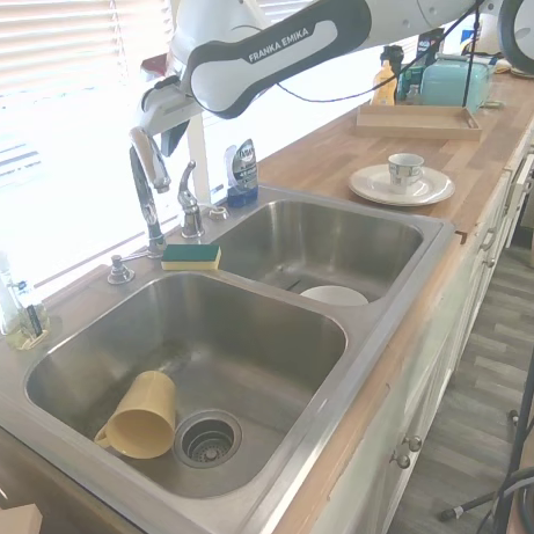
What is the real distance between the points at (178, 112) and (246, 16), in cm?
20.0
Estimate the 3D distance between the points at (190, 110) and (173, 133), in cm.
5.6
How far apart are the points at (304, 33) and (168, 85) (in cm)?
26.6
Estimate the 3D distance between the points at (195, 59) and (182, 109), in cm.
17.6
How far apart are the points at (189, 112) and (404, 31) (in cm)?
39.8
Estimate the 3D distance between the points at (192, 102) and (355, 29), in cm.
35.4
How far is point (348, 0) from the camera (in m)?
0.506
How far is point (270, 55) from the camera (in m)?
0.559
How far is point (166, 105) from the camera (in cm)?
72.3
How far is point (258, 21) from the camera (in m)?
0.641
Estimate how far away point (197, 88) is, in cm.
61.3
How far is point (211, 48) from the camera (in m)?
0.587
